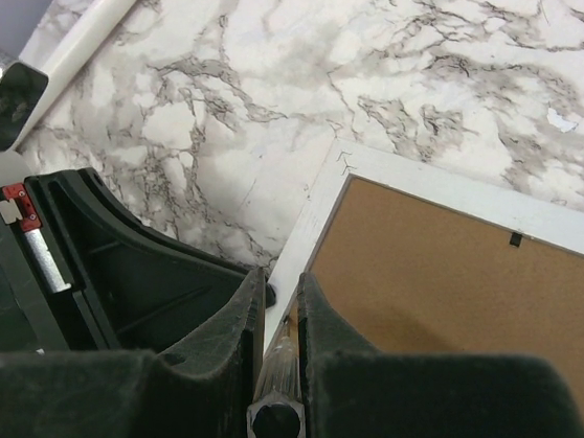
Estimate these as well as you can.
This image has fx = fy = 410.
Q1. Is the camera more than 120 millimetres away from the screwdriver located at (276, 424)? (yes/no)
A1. No

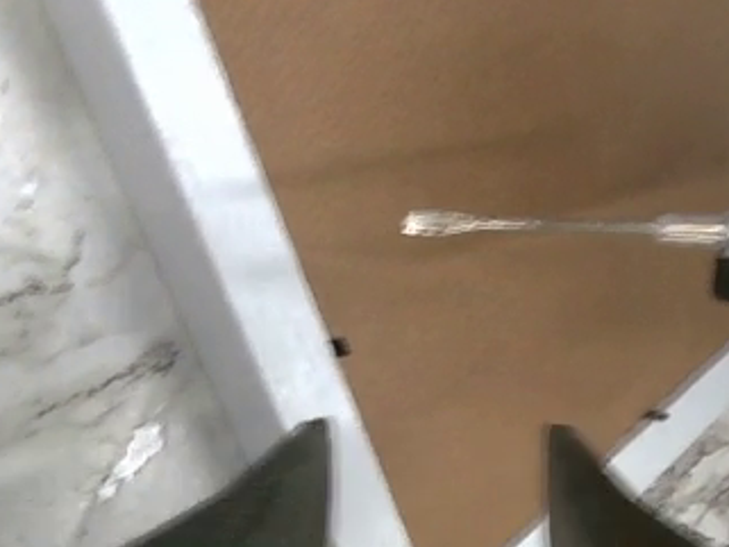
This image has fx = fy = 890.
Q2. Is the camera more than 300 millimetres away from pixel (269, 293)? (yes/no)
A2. No

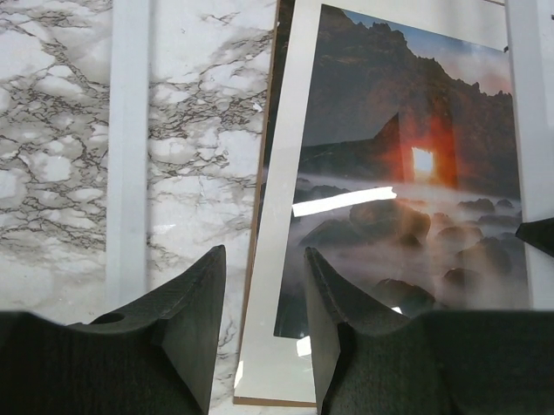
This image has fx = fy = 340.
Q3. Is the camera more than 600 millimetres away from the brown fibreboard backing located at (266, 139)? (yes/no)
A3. No

